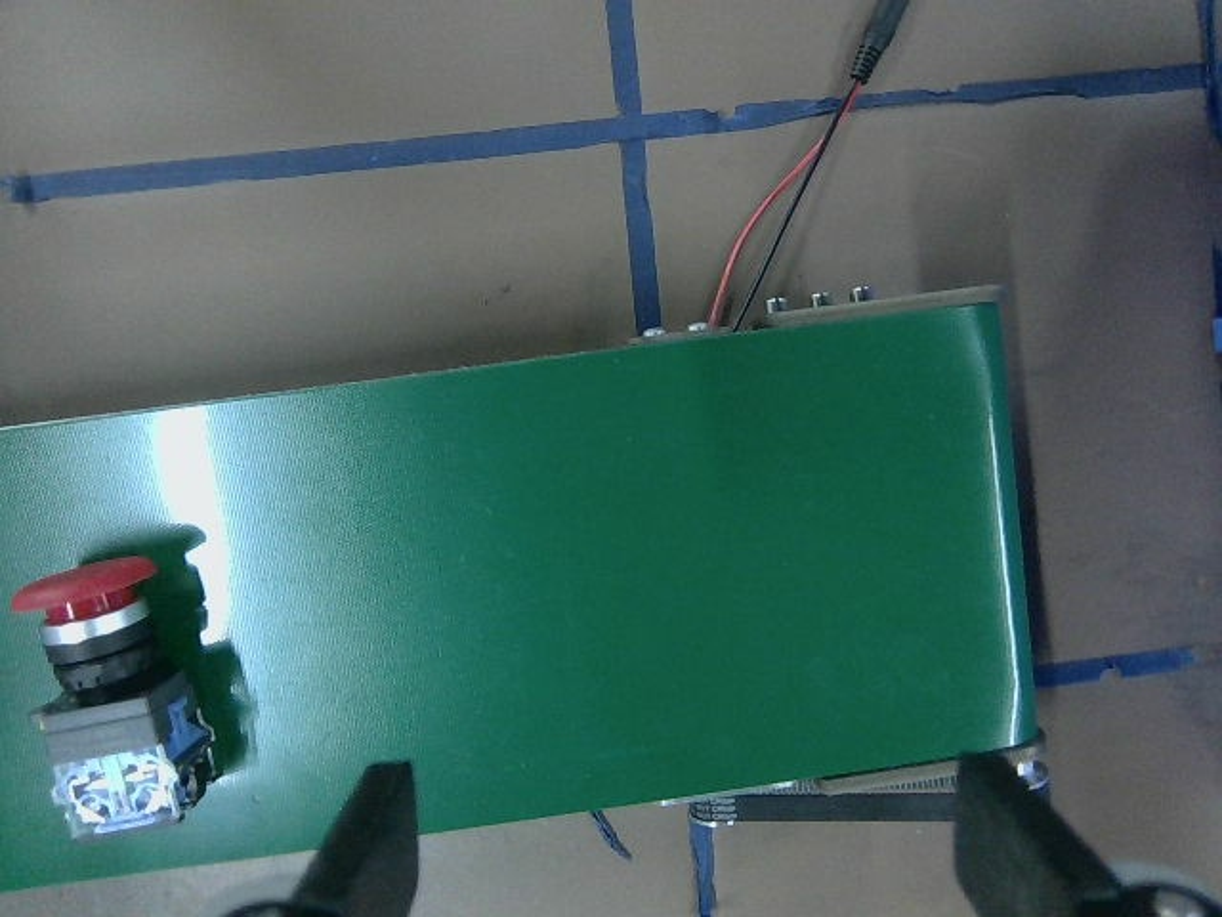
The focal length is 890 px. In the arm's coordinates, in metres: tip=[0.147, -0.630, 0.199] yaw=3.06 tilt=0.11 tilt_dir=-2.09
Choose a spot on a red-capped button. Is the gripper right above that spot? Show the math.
Red-capped button: at (90, 591)
Where the gripper would land: (634, 630)
Offset right in the picture ≈ -0.165 m
Offset up in the picture ≈ 0.021 m
Picture right, in the arm's axes = (cos(yaw), sin(yaw)) = (cos(3.06), sin(3.06)) = (-0.997, 0.082)
Picture up, in the arm's axes = (-sin(yaw), cos(yaw)) = (-0.082, -0.997)
Move = offset right × picture right + offset up × picture up = -0.165 × (-0.997, 0.082) + 0.021 × (-0.082, -0.997) = (0.163, -0.034) m
New position = tip + move = (0.147, -0.630) + (0.163, -0.034) = (0.310, -0.664) m
Length of the move = √(0.163² + (-0.034)²) = 0.167 m
Lined up (within 0.02 m)? 0.167 ≥ 0.02, so no
